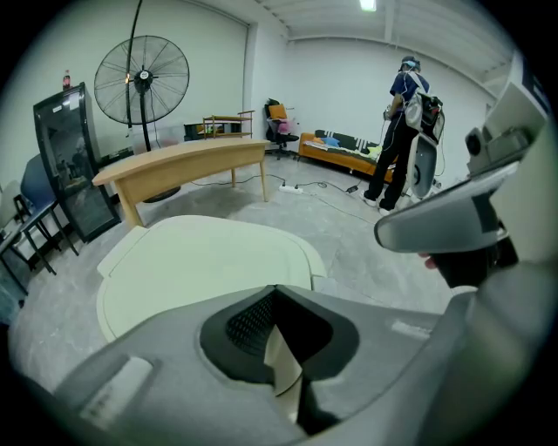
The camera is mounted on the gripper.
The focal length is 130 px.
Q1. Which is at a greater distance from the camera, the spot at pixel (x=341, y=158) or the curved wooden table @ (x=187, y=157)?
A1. The spot at pixel (x=341, y=158) is further away.

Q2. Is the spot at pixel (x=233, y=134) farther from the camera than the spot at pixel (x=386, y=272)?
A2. Yes.

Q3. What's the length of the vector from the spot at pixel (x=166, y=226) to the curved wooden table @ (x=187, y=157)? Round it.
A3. 42 centimetres or so.

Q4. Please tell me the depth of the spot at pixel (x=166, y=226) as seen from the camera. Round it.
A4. Around 15 centimetres.

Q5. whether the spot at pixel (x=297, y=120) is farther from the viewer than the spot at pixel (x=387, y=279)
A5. Yes.

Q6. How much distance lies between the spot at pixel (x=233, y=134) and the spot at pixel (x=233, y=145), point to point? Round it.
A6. They're about 133 centimetres apart.

